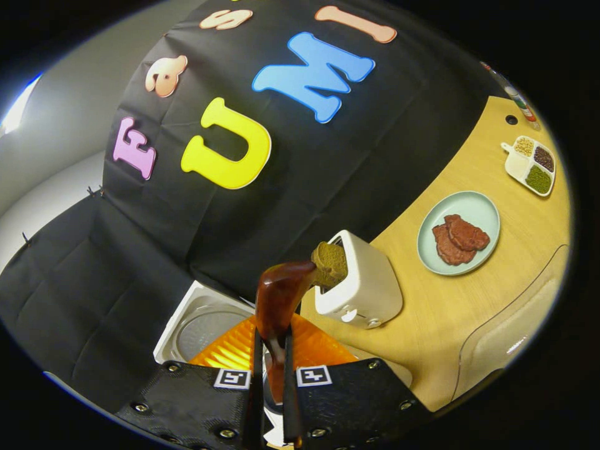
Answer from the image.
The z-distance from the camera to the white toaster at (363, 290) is 12.7 in.
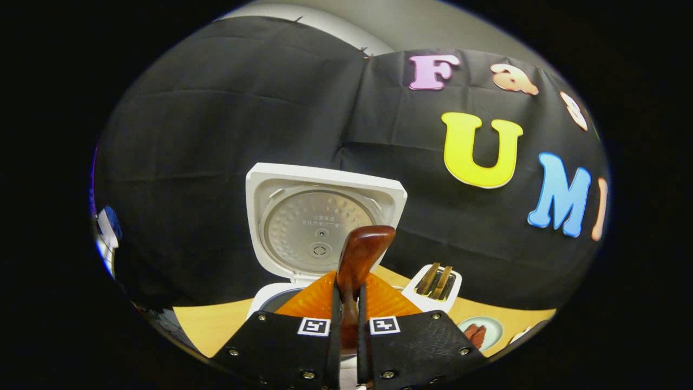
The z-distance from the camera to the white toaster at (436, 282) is 12.4 in.
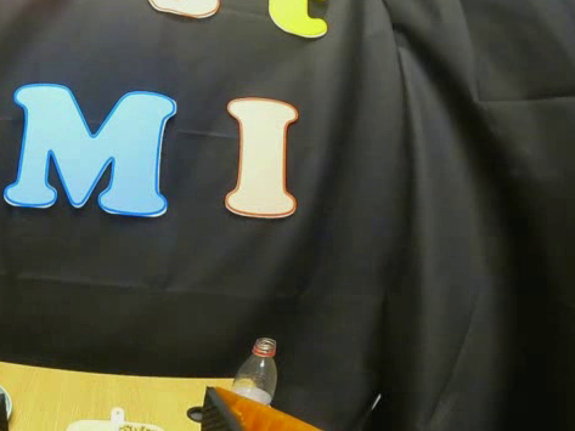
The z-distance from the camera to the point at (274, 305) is 36.2 in.
